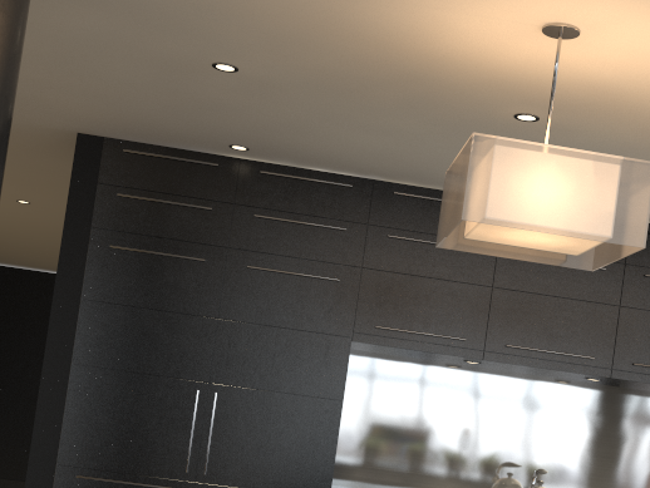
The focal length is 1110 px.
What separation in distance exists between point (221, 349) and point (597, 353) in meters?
2.03

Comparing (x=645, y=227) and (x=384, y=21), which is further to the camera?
(x=384, y=21)

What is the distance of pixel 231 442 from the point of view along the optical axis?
580 centimetres

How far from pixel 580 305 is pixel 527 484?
1.24 m

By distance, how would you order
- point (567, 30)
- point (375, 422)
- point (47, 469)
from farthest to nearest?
point (375, 422), point (47, 469), point (567, 30)

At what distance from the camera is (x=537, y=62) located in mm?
3858

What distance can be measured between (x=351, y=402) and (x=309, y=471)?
827 mm

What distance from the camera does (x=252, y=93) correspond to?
479cm

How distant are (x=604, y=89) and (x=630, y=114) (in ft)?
0.95

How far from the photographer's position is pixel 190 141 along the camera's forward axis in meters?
5.84

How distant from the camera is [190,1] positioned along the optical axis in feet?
12.6

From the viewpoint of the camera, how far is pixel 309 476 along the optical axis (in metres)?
5.79

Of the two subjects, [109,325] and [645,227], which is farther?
[109,325]

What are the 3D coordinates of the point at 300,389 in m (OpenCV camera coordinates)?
(-0.13, 0.77, 5.85)

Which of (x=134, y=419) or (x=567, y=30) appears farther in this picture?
(x=134, y=419)

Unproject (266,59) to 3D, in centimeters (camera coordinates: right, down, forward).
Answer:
(-21, -69, 431)

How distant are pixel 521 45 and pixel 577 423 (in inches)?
135

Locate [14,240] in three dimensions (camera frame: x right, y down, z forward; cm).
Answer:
(-306, -2, 1128)

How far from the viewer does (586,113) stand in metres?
4.33

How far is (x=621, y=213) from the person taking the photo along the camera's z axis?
3179mm

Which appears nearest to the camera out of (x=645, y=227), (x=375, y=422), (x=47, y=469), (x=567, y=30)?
(x=645, y=227)

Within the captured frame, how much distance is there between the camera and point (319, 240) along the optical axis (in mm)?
5973

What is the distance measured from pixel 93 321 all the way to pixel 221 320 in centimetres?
66
